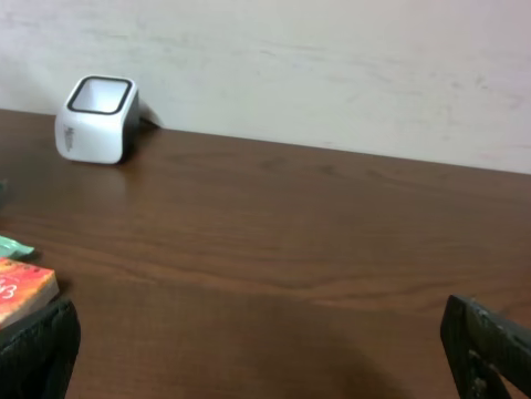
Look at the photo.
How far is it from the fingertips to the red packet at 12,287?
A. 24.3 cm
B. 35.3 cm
A.

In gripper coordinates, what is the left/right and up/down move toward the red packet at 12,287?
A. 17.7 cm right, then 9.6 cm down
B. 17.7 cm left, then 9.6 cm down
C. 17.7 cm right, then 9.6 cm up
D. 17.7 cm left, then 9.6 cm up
B.

